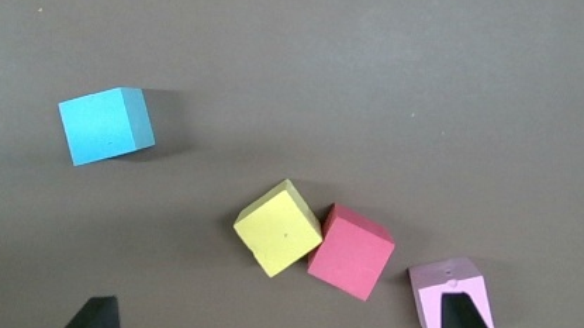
From the fingertips, the distance to the purple block at (458,275) comes to 37.9 cm.
Relative to the end effector, the yellow block at (279,227) falls on the left.
